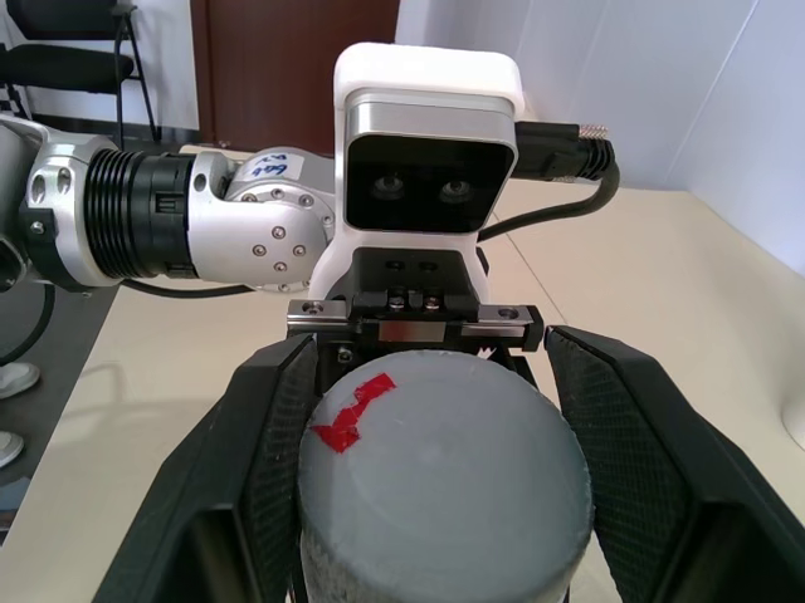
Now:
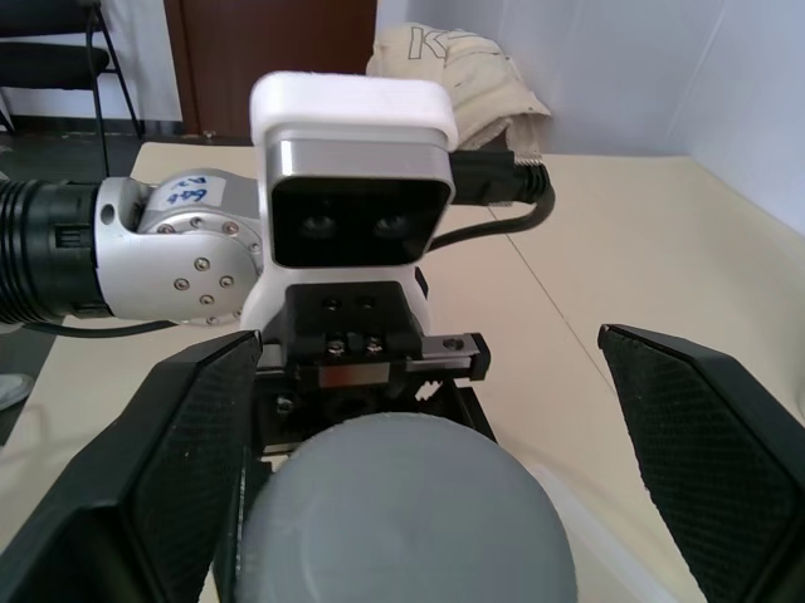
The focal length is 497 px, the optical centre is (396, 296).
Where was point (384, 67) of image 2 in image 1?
hidden
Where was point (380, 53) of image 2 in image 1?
hidden
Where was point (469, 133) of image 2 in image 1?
hidden
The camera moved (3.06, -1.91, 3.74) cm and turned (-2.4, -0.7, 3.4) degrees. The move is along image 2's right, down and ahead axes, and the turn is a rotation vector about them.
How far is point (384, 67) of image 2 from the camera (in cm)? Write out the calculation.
In image 1: hidden, so can't triangulate
Estimated depth ≈ 123.8 cm
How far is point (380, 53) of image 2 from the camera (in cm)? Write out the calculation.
In image 1: hidden, so can't triangulate
Estimated depth ≈ 124.5 cm
